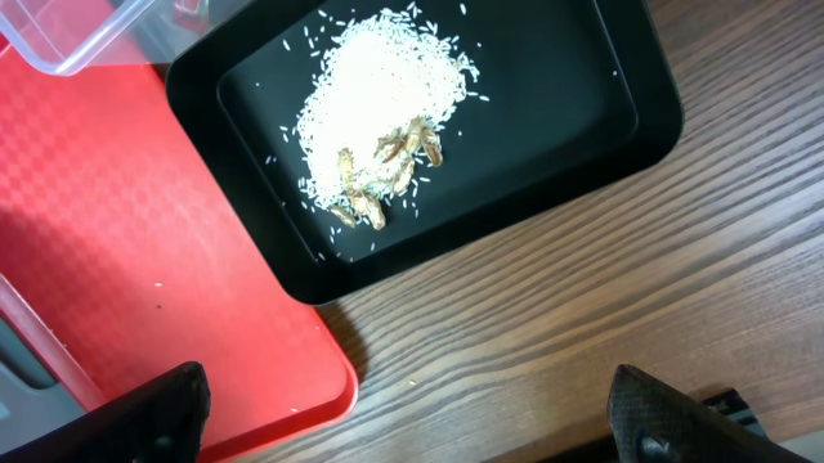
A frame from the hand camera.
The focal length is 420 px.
how far in front of the tool tip is the black tray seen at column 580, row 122, along the approach
I need it in cm. Number only.
19.8
Relative to where the hand is now, is the black tray left or right?
right
Along the tool's up/down axis, how far is the black tray from the gripper's pointing line, in cm?
up by 2.4
